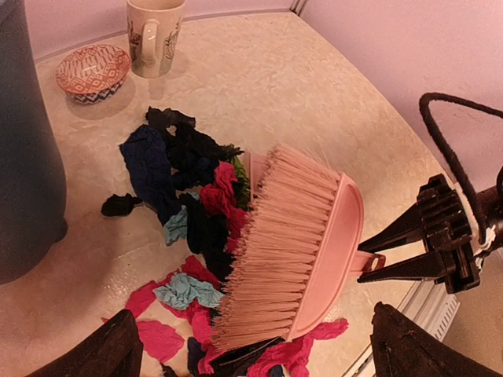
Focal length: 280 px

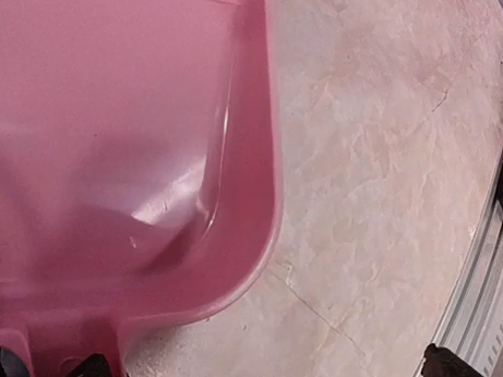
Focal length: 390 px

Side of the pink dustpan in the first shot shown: right.
